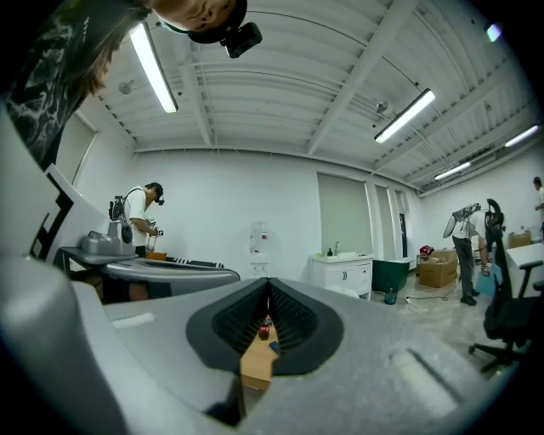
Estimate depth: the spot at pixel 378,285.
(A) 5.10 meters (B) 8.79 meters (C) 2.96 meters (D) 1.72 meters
D

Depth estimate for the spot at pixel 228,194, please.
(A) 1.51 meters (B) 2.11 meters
B

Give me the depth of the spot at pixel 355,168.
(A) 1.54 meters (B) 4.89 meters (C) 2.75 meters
C

